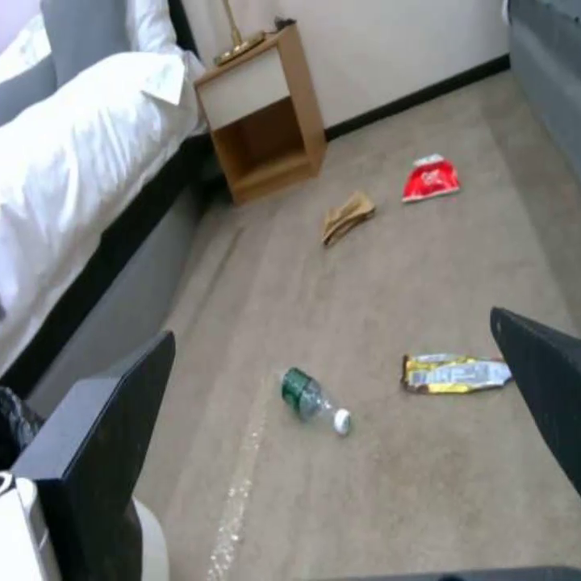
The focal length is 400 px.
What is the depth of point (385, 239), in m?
1.132
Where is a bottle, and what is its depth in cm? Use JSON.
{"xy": [301, 390], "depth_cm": 76.1}
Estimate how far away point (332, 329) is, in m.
0.950
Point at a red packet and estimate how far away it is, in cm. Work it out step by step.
Location: (432, 178)
Edge pixels: (407, 182), (456, 171)
Apparent size = √((456 - 407)² + (182 - 171)²) = 50 px
Real size ≈ 14.3 cm
Distance = focal length × real size / apparent size = 400 × 14.3 / 50 = 114.4 cm
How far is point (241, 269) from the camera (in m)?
1.352
